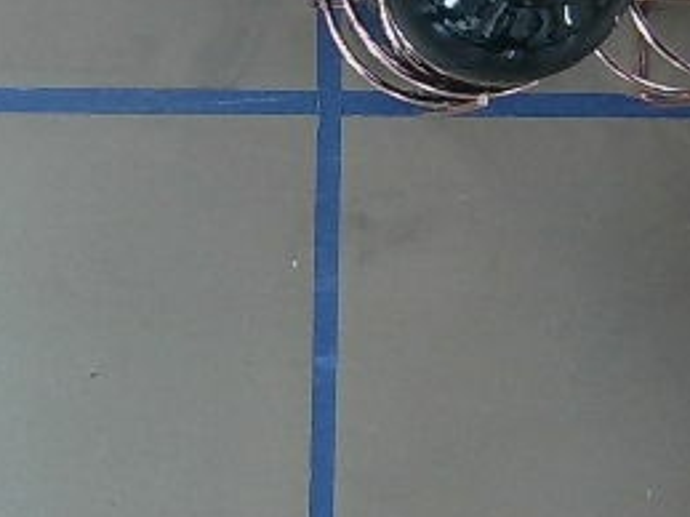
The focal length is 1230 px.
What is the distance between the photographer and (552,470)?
50.6cm

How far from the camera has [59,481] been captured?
19.40 inches

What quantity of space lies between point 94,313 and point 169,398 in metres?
0.045

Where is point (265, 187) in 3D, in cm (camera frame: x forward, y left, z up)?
(48.8, 3.2, 2.8)

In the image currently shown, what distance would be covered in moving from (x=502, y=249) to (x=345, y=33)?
10.6 centimetres

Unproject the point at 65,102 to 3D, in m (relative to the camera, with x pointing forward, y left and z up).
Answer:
(0.480, 0.110, 0.061)

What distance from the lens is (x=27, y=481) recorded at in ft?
1.614

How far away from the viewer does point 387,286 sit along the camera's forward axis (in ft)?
1.624

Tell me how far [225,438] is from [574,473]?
14.3 centimetres

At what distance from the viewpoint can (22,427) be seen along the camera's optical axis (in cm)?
49.0

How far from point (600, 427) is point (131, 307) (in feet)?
0.642

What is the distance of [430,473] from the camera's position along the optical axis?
19.78 inches

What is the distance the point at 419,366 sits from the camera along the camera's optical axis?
49.9cm

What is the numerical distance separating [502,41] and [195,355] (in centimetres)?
22.0

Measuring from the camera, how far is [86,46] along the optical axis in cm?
47.9

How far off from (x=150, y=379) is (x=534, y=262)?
6.34 inches

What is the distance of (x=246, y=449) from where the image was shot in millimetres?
497

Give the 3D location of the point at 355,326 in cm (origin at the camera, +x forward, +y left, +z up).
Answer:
(49.5, -0.4, -2.7)
